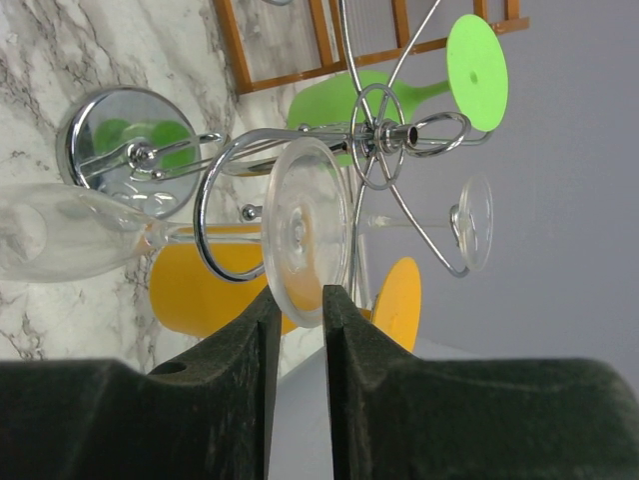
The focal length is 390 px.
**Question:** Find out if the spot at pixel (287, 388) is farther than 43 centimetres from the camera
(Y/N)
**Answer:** Y

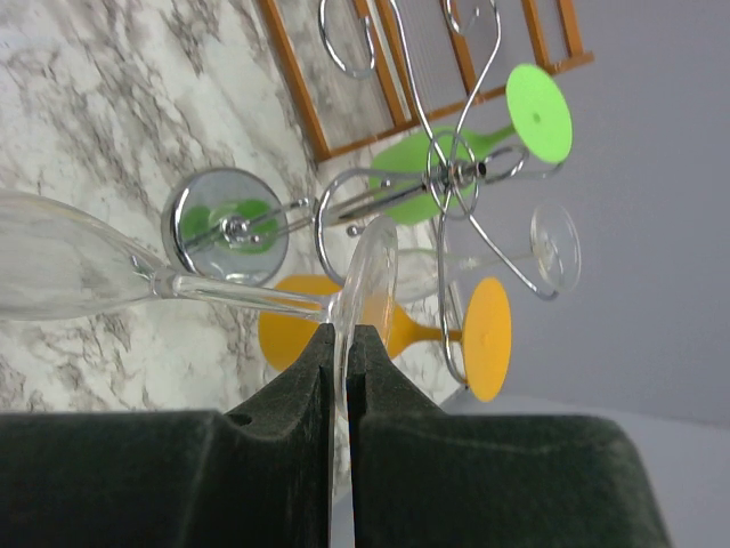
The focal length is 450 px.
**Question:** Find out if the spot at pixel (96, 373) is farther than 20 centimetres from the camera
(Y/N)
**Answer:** Y

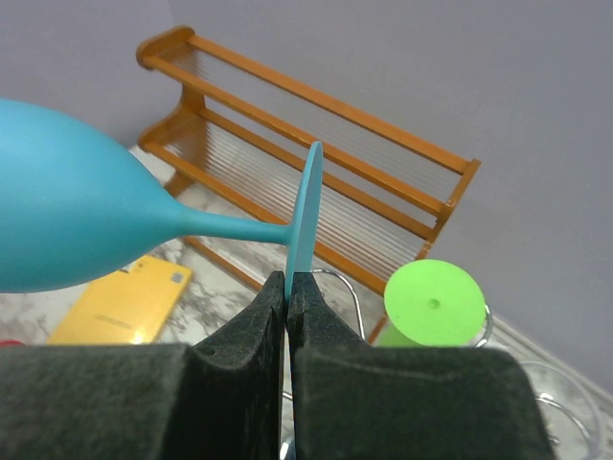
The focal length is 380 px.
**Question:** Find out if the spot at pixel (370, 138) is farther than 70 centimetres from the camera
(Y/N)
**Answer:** N

